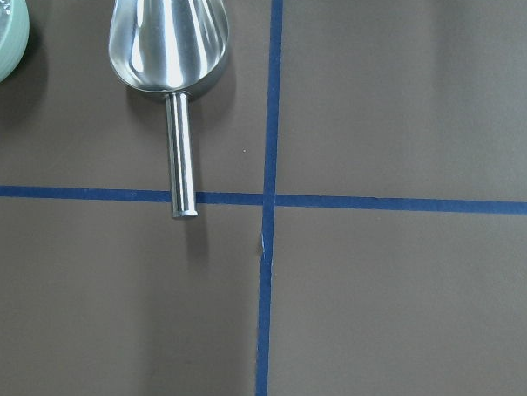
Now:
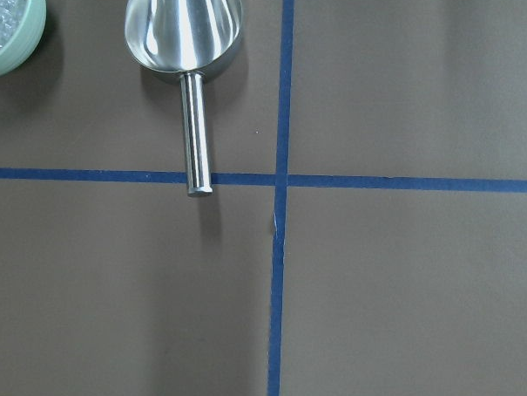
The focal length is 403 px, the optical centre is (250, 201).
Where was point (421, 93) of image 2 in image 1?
[410, 113]
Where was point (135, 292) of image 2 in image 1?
[120, 313]
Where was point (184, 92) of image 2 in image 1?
[169, 113]
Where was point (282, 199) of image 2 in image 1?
[270, 219]
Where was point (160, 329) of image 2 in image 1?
[146, 350]
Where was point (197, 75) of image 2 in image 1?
[182, 95]
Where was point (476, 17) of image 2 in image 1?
[466, 36]
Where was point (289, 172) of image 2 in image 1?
[277, 191]
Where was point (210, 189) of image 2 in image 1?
[195, 212]
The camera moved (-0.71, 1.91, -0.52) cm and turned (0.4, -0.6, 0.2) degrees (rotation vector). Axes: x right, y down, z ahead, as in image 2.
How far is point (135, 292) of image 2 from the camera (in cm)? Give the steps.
In image 1: (120, 313)
Lens distortion: small
With the camera's turn undone = (120, 313) rotated by (-0.4, 0.6, -0.2) degrees = (125, 316)
Disparity in y = 316 - 292 = 24 px
Pixels from centre = 316 - 201 = 115 px
Depth = (focal length * move down - pixels from centre * move ahead) / disparity = (403 * 1.91 - 115 * (-0.52)) / 24 = (769.73 - (-59.8)) / 24 = 829.53 / 24 = 34.6 cm
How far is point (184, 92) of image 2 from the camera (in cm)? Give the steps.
In image 1: (169, 113)
Lens distortion: small
With the camera's turn undone = (169, 113) rotated by (-0.4, 0.6, -0.2) degrees = (173, 116)
Disparity in y = 116 - 92 = 24 px
Pixels from centre = 116 - 201 = -85 px
Depth = (focal length * move down - pixels from centre * move ahead) / disparity = (403 * 1.91 - (-85) * (-0.52)) / 24 = (769.73 - 44.2) / 24 = 725.53 / 24 = 30.2 cm
